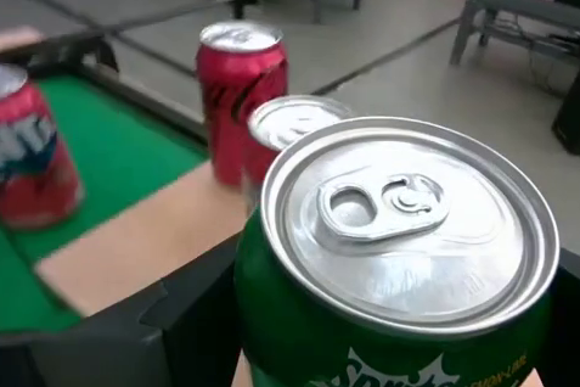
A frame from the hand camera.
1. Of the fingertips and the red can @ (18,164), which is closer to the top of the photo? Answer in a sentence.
The red can @ (18,164) is nearer the top of the photo than the fingertips.
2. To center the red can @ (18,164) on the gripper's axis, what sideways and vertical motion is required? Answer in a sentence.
It's 25.7 centimetres left and 3.4 centimetres down in the gripper's frame.
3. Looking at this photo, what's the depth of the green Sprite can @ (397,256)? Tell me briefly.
6.9 centimetres.
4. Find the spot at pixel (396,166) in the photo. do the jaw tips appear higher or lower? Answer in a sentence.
The jaw tips are lower in the photo.
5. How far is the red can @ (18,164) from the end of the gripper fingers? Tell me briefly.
About 31.6 centimetres.
